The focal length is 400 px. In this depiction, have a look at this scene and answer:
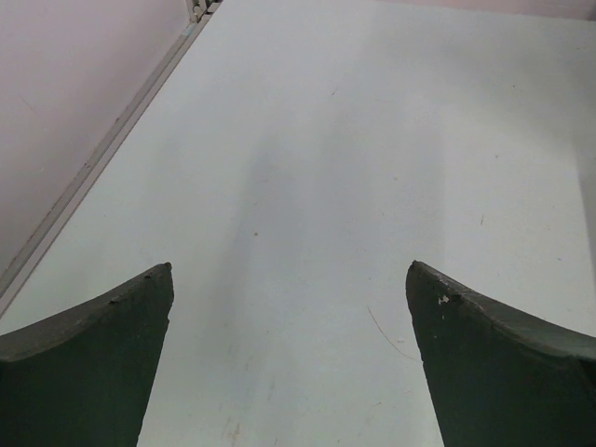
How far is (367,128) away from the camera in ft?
1.116

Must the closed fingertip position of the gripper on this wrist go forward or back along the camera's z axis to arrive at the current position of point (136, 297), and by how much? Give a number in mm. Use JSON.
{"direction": "back", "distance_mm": 35}

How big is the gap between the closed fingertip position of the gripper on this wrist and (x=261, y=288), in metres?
0.117

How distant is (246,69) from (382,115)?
14.4 centimetres

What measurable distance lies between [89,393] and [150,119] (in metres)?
0.314

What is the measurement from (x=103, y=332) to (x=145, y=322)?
0.089 ft

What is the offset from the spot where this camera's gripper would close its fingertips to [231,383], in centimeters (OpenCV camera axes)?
(-3.5, 7.3, 8.0)

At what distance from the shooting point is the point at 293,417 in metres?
0.217

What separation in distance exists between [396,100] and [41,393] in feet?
1.140

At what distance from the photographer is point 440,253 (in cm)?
27.2

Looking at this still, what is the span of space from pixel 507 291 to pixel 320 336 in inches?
4.81

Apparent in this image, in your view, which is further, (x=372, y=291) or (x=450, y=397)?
(x=372, y=291)

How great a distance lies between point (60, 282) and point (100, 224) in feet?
0.163

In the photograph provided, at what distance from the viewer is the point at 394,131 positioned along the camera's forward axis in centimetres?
33.7

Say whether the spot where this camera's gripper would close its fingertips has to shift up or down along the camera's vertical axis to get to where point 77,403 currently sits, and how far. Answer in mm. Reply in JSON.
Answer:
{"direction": "down", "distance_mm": 19}

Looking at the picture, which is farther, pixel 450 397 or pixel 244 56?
pixel 244 56

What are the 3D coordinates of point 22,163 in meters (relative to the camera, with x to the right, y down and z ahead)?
(-0.228, -0.050, 0.325)

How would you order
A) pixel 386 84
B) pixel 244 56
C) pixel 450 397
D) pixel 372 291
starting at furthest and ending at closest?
pixel 244 56 → pixel 386 84 → pixel 372 291 → pixel 450 397

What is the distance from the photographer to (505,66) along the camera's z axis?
0.379 meters

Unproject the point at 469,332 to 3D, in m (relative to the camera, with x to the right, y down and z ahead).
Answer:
(0.041, 0.026, 0.097)

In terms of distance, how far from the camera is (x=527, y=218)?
28.4 centimetres

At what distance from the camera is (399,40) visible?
0.409m

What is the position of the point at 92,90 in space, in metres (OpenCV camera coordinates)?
(-0.199, -0.129, 0.383)

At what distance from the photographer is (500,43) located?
40.1 cm

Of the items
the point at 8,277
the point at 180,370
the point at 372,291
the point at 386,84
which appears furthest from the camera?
the point at 386,84

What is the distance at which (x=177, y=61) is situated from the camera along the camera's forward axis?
1.354 ft
